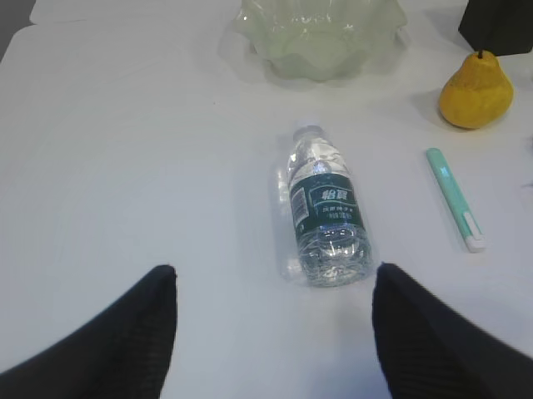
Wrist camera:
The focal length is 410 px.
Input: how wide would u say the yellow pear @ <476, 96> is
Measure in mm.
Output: Around 66 mm.
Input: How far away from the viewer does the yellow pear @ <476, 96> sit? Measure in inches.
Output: Around 17.0 in.
